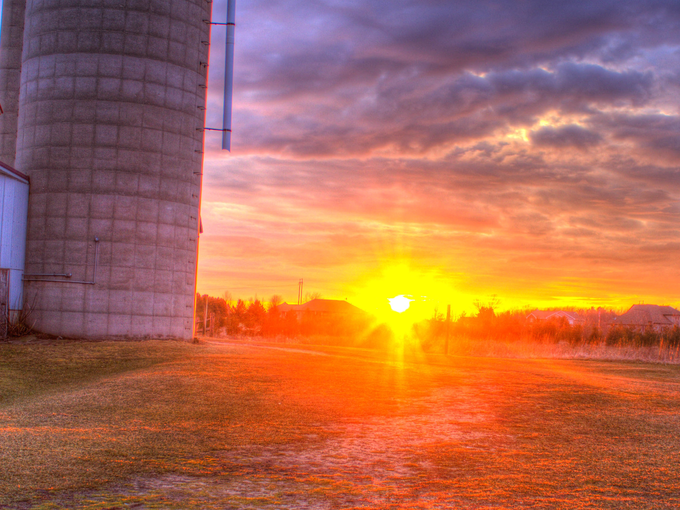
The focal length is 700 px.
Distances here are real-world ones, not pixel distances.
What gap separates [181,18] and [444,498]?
22.5 metres

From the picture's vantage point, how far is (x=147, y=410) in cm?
1062

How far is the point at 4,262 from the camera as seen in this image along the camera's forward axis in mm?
22813

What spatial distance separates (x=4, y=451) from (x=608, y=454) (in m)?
6.63

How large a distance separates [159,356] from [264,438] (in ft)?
35.3

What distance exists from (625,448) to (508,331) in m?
37.4

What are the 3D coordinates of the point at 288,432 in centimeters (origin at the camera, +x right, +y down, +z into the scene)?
(-66, 235, 909)

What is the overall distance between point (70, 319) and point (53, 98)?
735cm

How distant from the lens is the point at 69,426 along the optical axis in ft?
30.4

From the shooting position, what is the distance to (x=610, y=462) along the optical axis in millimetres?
7335

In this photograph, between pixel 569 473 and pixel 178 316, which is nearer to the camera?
pixel 569 473

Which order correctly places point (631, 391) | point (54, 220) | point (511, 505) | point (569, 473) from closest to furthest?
point (511, 505) → point (569, 473) → point (631, 391) → point (54, 220)

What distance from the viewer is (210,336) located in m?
44.7

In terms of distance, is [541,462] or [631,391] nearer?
[541,462]

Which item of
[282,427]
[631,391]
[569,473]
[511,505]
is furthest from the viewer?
[631,391]

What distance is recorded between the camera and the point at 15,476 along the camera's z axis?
6.40 m

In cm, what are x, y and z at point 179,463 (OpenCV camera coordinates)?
(-163, 216, 720)

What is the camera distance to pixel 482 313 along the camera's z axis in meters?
53.6

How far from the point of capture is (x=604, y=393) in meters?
12.6

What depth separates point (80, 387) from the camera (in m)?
14.0

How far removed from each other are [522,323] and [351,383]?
1354 inches

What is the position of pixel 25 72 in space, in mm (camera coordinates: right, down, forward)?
(-10658, -6138, 25245)

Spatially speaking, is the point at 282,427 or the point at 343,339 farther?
the point at 343,339
